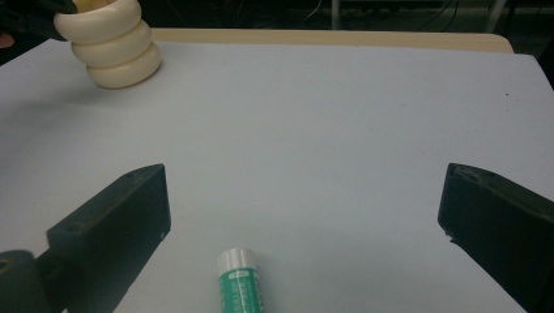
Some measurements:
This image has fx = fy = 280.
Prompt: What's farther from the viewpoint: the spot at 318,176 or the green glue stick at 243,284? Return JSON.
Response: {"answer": "spot at 318,176"}

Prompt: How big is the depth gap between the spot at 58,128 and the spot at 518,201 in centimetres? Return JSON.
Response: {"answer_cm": 28.2}

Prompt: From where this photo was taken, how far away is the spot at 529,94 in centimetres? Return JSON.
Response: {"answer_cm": 28.3}

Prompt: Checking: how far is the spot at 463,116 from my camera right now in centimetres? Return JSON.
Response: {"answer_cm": 27.3}

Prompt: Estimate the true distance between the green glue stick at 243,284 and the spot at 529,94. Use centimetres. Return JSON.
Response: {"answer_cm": 32.8}

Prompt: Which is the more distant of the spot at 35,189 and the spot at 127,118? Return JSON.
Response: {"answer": "spot at 127,118"}

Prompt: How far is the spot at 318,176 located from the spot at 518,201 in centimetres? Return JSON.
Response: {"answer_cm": 18.3}

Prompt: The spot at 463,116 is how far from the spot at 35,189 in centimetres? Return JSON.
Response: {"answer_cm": 42.5}

